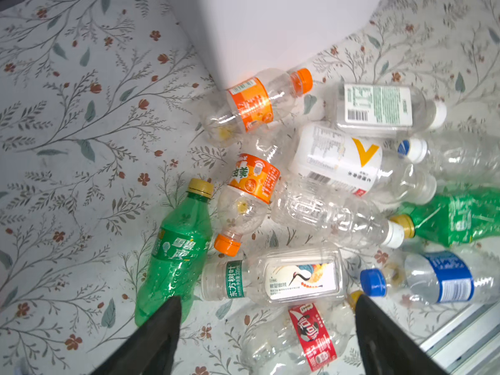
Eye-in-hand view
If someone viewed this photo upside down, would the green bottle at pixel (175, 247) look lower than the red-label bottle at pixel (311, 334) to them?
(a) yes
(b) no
a
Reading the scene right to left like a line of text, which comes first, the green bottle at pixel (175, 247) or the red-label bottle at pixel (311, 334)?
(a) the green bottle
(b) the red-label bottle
b
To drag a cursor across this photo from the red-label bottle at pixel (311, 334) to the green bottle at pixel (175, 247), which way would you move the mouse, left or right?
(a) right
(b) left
b
